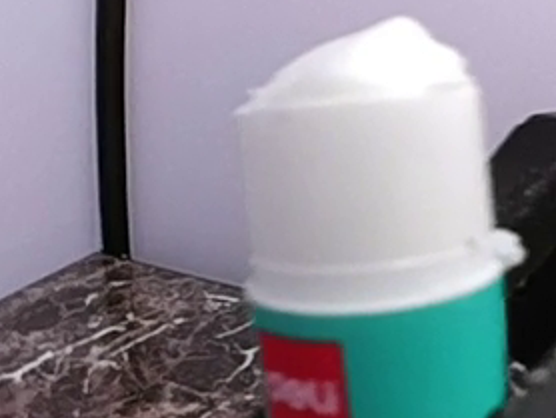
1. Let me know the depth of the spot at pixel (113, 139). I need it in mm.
936 mm
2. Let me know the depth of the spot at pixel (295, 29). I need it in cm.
78.1 cm
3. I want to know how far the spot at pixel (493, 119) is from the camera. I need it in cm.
68.9 cm
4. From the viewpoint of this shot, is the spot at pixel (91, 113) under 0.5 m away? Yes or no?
no
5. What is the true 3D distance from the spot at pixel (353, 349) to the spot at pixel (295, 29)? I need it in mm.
760 mm
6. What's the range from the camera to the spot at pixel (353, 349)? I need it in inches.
2.1 in
